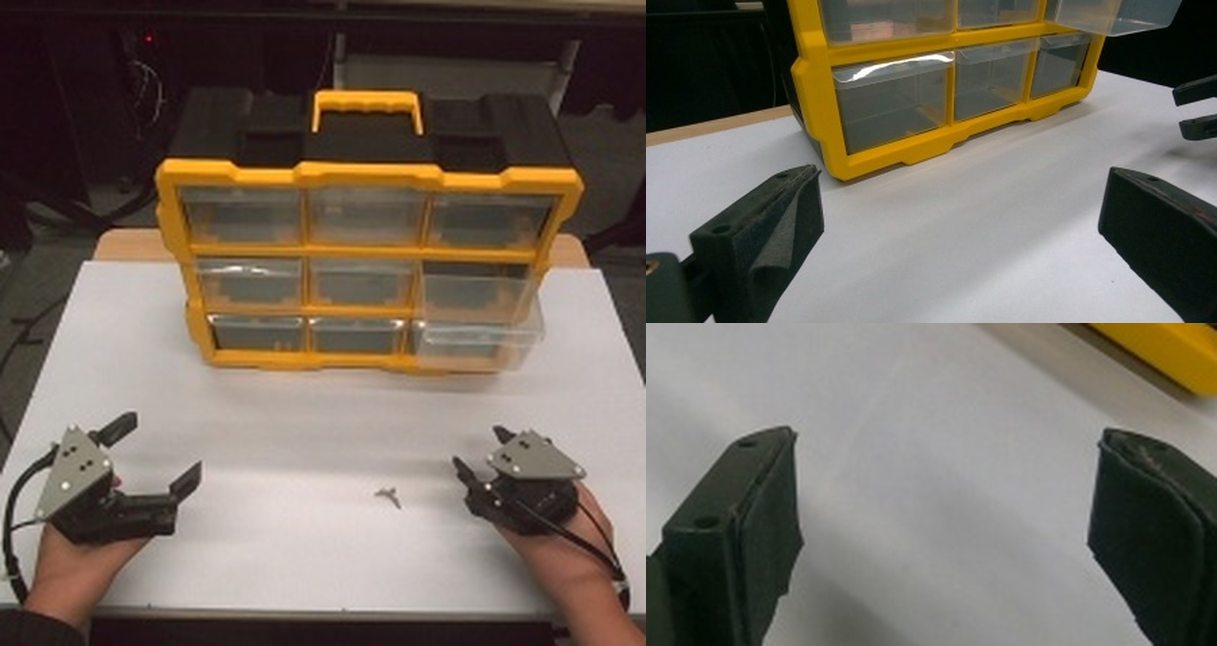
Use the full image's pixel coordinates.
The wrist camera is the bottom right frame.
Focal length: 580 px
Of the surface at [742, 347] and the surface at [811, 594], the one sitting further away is the surface at [742, 347].
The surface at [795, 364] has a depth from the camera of 16.5 centimeters.
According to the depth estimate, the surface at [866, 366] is 17.4 centimeters from the camera.
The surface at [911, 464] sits 15.9 centimeters from the camera.
